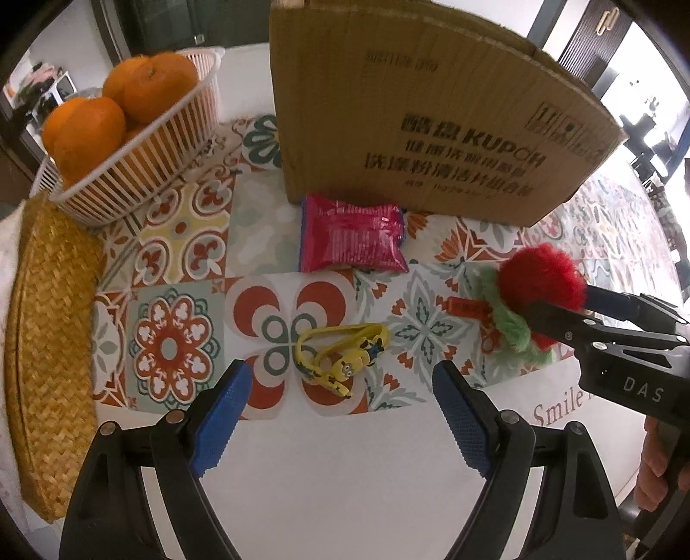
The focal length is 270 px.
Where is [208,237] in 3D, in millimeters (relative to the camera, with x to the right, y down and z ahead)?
(-105, -44, 188)

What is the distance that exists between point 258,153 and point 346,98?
0.477 feet

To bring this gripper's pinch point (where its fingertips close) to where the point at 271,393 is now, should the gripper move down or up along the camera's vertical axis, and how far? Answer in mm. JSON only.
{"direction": "down", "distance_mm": 30}

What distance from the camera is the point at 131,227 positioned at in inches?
7.38

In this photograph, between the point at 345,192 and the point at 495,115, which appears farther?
the point at 345,192

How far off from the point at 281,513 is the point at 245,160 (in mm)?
293

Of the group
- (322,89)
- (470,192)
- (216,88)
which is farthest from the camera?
(216,88)

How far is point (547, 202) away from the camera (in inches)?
6.49

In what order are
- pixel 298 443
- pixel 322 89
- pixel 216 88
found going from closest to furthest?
pixel 322 89 < pixel 298 443 < pixel 216 88

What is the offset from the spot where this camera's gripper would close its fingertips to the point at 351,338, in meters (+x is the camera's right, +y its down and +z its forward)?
(0.006, -0.007, 0.032)

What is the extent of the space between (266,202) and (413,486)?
243 millimetres

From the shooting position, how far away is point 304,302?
179 millimetres

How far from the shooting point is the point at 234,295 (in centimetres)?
17.7

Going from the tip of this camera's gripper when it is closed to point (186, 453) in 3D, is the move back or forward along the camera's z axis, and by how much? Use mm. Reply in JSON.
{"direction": "back", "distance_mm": 75}

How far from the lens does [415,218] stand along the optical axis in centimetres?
20.4

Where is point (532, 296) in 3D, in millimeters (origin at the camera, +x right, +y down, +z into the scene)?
(122, 2, 138)

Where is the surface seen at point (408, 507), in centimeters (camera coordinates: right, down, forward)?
(4.8, 15.3, 13.9)

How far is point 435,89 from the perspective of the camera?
9.3 cm

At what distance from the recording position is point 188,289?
0.17m

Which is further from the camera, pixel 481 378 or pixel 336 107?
pixel 481 378

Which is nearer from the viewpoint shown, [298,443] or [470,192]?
[298,443]

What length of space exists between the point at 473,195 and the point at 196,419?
213 mm

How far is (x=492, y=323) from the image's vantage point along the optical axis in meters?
0.18

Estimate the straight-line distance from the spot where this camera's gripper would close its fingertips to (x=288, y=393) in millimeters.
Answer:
54

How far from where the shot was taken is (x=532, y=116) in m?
0.09

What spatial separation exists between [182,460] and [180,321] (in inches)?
5.60
